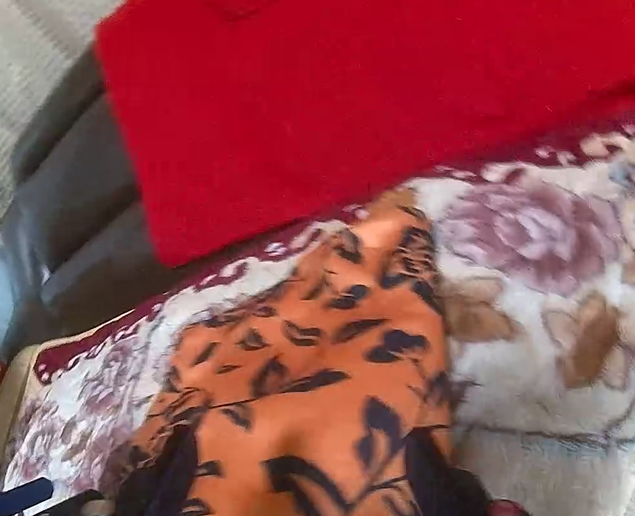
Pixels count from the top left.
Measure the spot at pixel (302, 363) to the spot at pixel (139, 315), straight line.
(A) 44.8 centimetres
(B) 79.4 centimetres
(C) 25.2 centimetres
(D) 14.2 centimetres
(A) 44.8 centimetres
How far into the scene is the spot at pixel (184, 250), counting from the camera?
(A) 84.0 centimetres
(B) 56.5 centimetres
(C) 38.0 centimetres
(B) 56.5 centimetres
Identify the one closer to the camera: the spot at pixel (418, 304) or the spot at pixel (334, 70).
(A) the spot at pixel (418, 304)
(B) the spot at pixel (334, 70)
(A) the spot at pixel (418, 304)
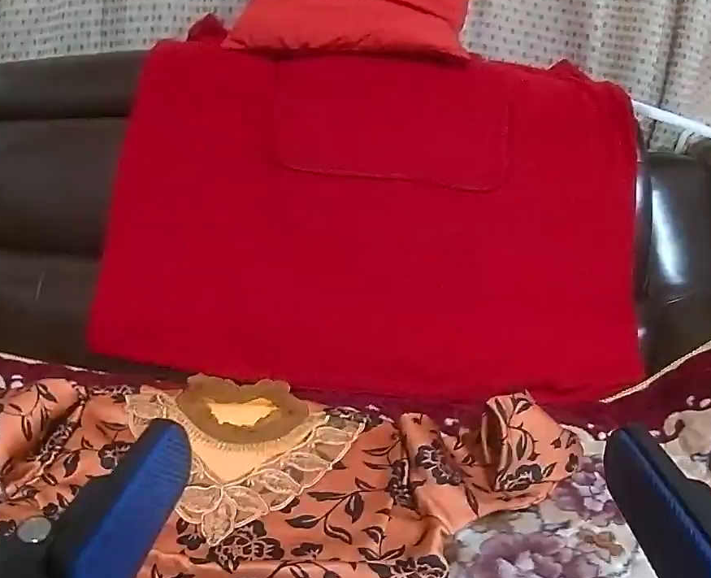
Measure the spot at pixel (296, 164) to the spot at pixel (18, 2), straight line.
(A) 123.1 centimetres
(B) 74.0 centimetres
(B) 74.0 centimetres
How far into the scene is the spot at pixel (105, 199), counting from the camera?
(A) 14.1 centimetres
(B) 144.3 centimetres
(C) 66.4 centimetres
(D) 30.6 centimetres
(C) 66.4 centimetres
Identify the one closer to the camera: the spot at pixel (492, 379) or the spot at pixel (677, 75).
(A) the spot at pixel (492, 379)
(B) the spot at pixel (677, 75)
(A) the spot at pixel (492, 379)
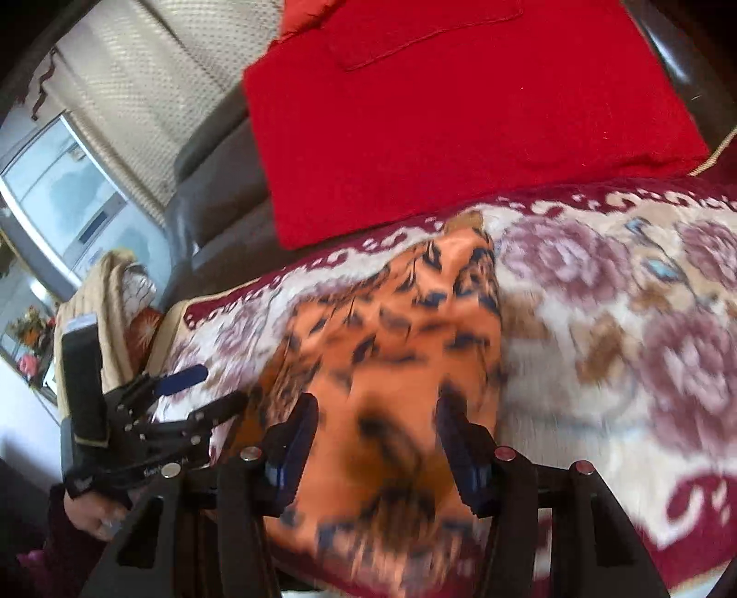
Measure the spot at pixel (140, 314) to the spot at pixel (425, 453), straight line.
(A) 91.9 centimetres
(B) 52.6 centimetres
(A) 91.9 centimetres
How far into the scene is the spot at pixel (476, 293), counting from the camera?
(A) 41.0 centimetres
(B) 87.2 centimetres
(C) 19.3 centimetres
(D) 9.1 centimetres
(C) 19.3 centimetres
Identify the one closer to the camera: the spot at pixel (425, 453) or the spot at pixel (463, 300).
(A) the spot at pixel (425, 453)
(B) the spot at pixel (463, 300)
(A) the spot at pixel (425, 453)
